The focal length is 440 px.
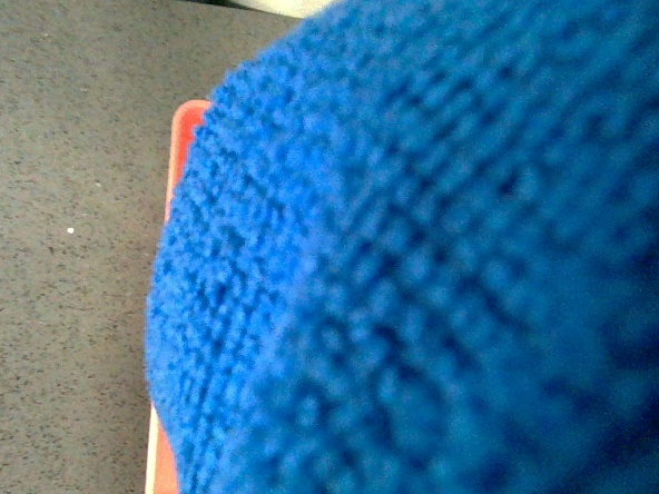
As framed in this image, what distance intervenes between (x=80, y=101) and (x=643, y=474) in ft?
1.283

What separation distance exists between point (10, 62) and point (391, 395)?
1.311ft

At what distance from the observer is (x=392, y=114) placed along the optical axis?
0.061 meters

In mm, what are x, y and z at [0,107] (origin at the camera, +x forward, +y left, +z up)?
(322, 239, 102)

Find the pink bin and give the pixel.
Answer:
(186, 127)

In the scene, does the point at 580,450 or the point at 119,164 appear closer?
the point at 580,450

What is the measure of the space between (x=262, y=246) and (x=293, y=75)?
0.104 feet

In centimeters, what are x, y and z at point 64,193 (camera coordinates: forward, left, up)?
(32.5, 19.5, 4.0)

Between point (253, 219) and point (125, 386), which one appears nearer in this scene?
point (253, 219)

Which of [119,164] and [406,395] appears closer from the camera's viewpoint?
[406,395]

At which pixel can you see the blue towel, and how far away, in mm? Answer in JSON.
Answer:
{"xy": [441, 275], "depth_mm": 50}

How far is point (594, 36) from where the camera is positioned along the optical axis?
0.165 ft

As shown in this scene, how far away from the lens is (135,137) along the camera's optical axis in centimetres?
34.3

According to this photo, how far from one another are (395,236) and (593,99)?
2.6cm

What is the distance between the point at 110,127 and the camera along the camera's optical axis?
1.115 feet

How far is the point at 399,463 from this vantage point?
0.047 meters

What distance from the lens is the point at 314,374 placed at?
0.055 metres

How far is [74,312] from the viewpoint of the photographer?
12.40 inches

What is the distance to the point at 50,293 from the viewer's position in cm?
31.3
